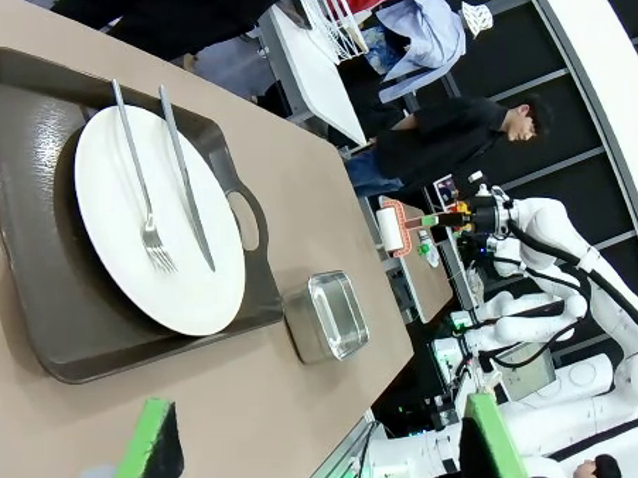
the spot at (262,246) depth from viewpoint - 69.2 centimeters
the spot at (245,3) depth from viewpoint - 104.5 centimeters
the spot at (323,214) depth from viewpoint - 104.9 centimeters
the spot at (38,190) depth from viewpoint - 38.5 centimeters
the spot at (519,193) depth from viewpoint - 487.3 centimeters
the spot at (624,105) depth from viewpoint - 414.0 centimeters
